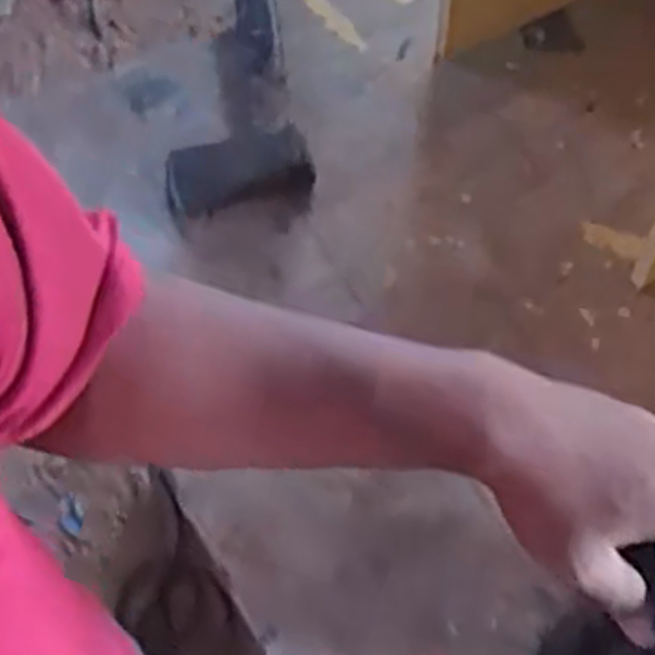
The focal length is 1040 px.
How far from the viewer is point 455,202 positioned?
92.0cm

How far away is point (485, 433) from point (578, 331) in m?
0.405

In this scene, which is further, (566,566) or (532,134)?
(532,134)

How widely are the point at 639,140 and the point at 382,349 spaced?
0.569 metres

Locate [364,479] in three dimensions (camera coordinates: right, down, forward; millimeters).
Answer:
(27, 113, 769)

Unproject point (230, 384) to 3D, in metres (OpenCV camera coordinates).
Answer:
(-0.047, 0.027, 0.502)

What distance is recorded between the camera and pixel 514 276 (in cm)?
88.3

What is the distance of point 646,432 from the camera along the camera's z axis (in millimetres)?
491

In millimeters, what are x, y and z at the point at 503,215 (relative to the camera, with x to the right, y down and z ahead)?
(155, -99, 913)

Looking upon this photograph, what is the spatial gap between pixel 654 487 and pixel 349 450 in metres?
0.142

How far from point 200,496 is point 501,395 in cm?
33.4

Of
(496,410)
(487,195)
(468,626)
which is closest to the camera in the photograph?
(496,410)

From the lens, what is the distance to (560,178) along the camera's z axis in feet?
3.059

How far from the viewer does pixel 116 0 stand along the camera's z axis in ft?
7.389

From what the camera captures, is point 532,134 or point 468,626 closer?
point 468,626

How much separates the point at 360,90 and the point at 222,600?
0.866 metres

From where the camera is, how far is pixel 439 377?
1.567 ft

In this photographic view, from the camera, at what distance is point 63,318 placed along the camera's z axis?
45.7 centimetres

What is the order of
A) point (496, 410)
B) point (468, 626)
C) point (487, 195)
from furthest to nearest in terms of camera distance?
point (487, 195), point (468, 626), point (496, 410)

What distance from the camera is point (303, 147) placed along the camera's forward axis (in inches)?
36.09

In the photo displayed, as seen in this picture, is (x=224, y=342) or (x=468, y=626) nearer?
(x=224, y=342)

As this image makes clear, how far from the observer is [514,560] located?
2.404ft

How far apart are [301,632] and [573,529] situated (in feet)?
0.988
